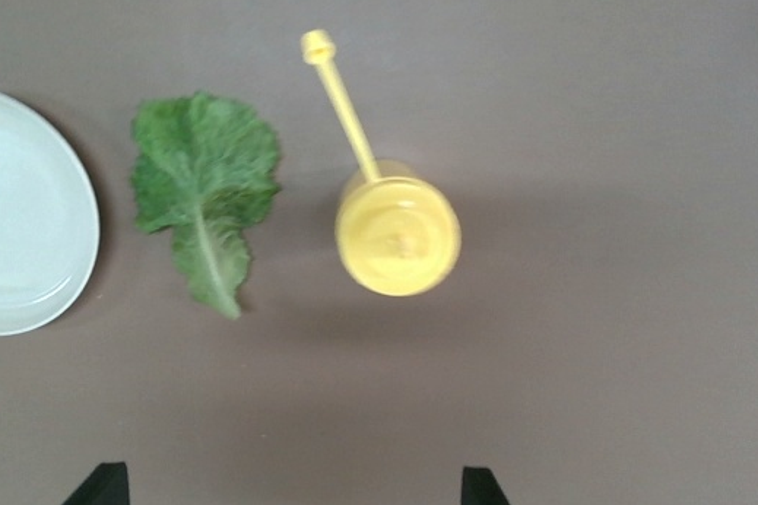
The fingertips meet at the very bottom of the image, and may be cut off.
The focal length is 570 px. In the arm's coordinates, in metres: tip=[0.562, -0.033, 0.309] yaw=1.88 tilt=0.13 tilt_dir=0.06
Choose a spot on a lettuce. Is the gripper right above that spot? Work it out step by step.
Lettuce: pixel (205, 193)
Going straight down, the gripper lands at: (332, 257)
Error right in the image ≈ -0.097 m
Error up in the image ≈ 0.056 m
Image right, in the arm's axes = (cos(yaw), sin(yaw)) = (cos(1.88), sin(1.88)) = (-0.304, 0.953)
Image up, in the arm's axes = (-sin(yaw), cos(yaw)) = (-0.953, -0.304)
Move = error right × image right + error up × image up = -0.097 × (-0.304, 0.953) + 0.056 × (-0.953, -0.304) = (-0.024, -0.109) m
Goal = tip + move = (0.562, -0.033) + (-0.024, -0.109) = (0.538, -0.142) m
Length of the move = √((-0.024)² + (-0.109)²) = 0.112 m
Lined up (within 0.02 m)? 0.112 ≥ 0.02, so no
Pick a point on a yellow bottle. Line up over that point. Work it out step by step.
Yellow bottle: pixel (396, 232)
Going straight down, the gripper lands at: (332, 257)
Error right in the image ≈ 0.039 m
Error up in the image ≈ 0.050 m
Image right, in the arm's axes = (cos(yaw), sin(yaw)) = (cos(1.88), sin(1.88)) = (-0.304, 0.953)
Image up, in the arm's axes = (-sin(yaw), cos(yaw)) = (-0.953, -0.304)
Move = error right × image right + error up × image up = 0.039 × (-0.304, 0.953) + 0.050 × (-0.953, -0.304) = (-0.060, 0.022) m
Goal = tip + move = (0.562, -0.033) + (-0.060, 0.022) = (0.502, -0.011) m
Length of the move = √((-0.060)² + 0.022²) = 0.064 m
Lined up already (within 0.02 m)? 0.064 ≥ 0.02, so no
